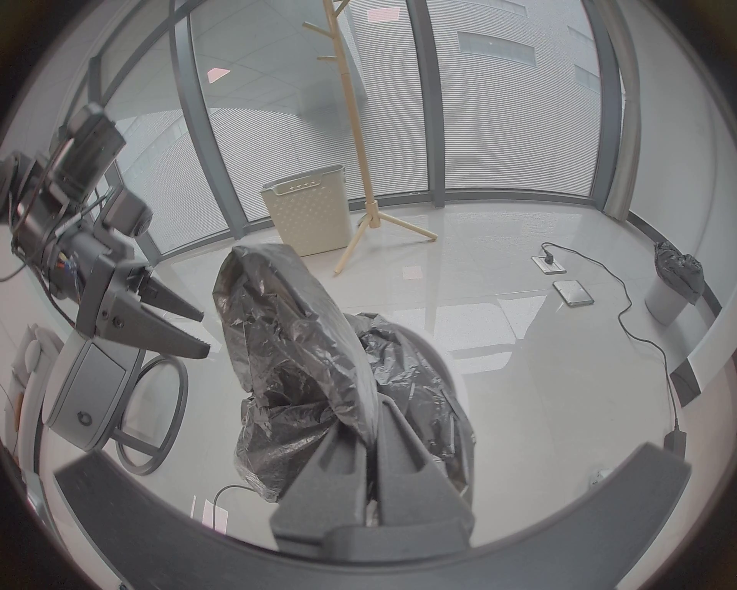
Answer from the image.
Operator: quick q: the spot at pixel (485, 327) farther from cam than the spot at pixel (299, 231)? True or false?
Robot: false
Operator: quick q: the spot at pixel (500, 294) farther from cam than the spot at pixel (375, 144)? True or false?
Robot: false
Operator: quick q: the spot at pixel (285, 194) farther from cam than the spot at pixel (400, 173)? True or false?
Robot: false
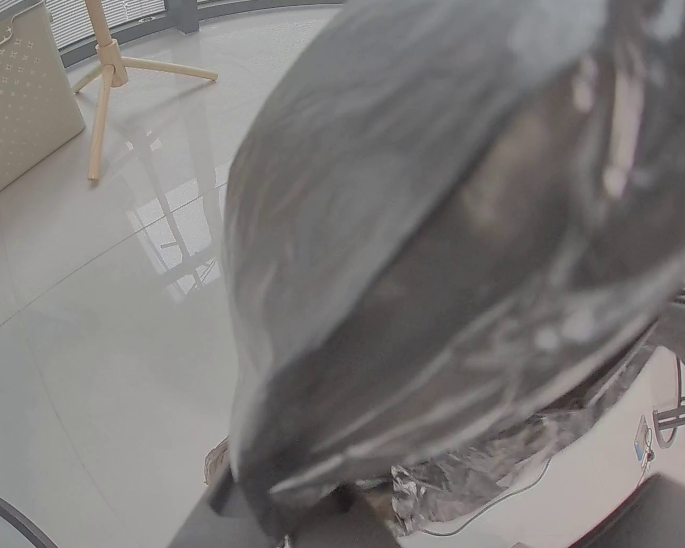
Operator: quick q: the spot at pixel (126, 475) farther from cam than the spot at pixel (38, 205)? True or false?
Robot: false
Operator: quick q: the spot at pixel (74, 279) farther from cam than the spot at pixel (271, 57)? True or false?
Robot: false
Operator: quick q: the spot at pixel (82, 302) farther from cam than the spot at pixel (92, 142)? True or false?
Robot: false
